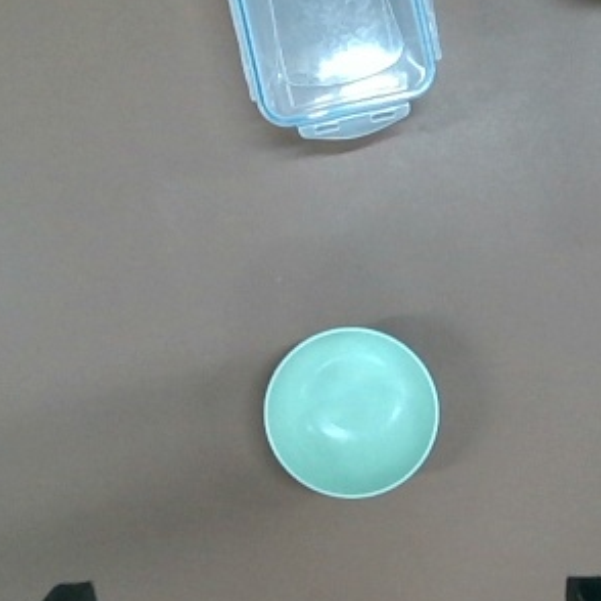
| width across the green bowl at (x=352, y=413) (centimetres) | 13.9 |
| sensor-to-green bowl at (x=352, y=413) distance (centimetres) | 64.3 |
